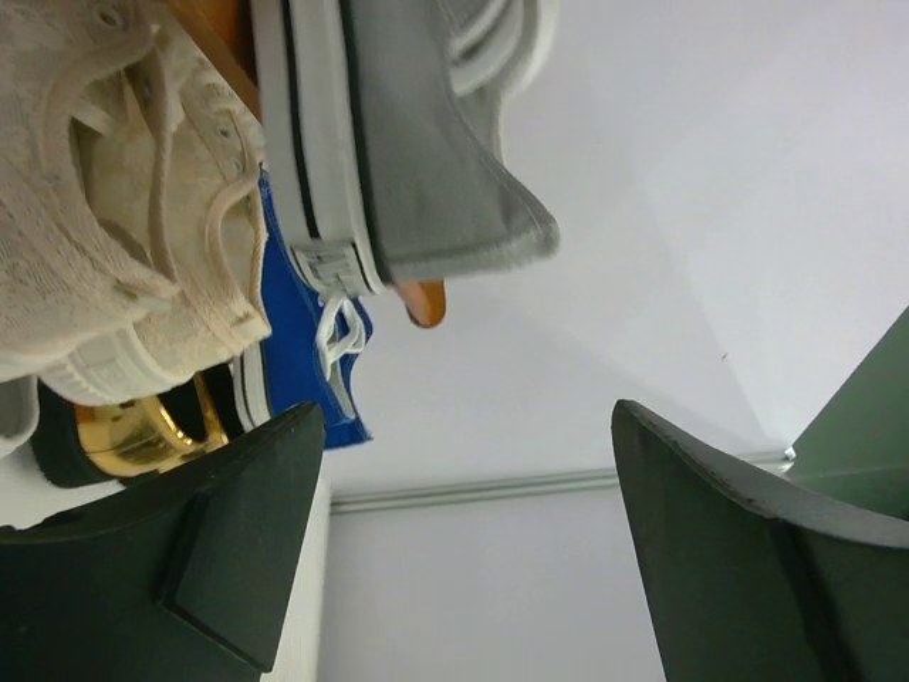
**Suppose the blue sneaker at (304, 363) is dragged straight away from the ribbed sole at (111, 370). Which way does it move in the camera's view, right or left? Answer in JSON.**
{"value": "right"}

**Which way would a fan aimed from the blue sneaker at (304, 363) at the ribbed sole at (111, 370) push the air, left or right as seen by the camera? Answer in JSON.**
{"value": "left"}

**If they were matching objects, which would take up more pixels in this wrist-camera shot, the blue sneaker at (304, 363) or the ribbed sole at (111, 370)? Answer in JSON.**
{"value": "the ribbed sole"}

**In a re-render with exponential distance fog, which would show stronger contrast, the blue sneaker at (304, 363) or the ribbed sole at (111, 370)? Answer in JSON.**
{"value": "the ribbed sole"}

